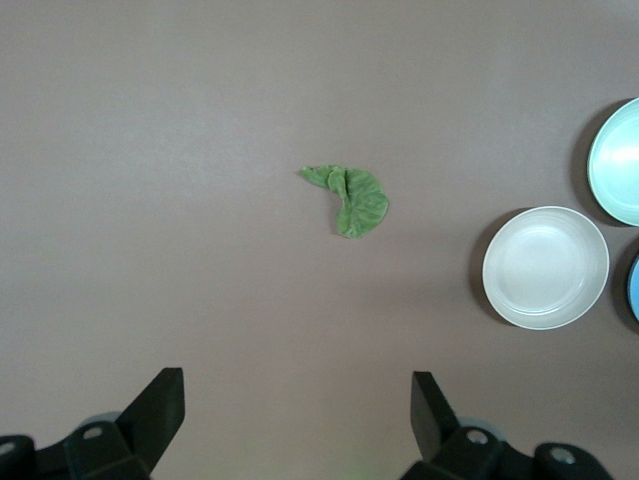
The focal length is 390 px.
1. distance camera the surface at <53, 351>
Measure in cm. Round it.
The photo places the surface at <53, 351> at a depth of 65 cm.
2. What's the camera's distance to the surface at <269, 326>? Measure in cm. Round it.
The estimated depth of the surface at <269, 326> from the camera is 64 cm.
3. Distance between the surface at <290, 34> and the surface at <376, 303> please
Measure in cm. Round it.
In the real scene, the surface at <290, 34> and the surface at <376, 303> are separated by 44 cm, point to point.
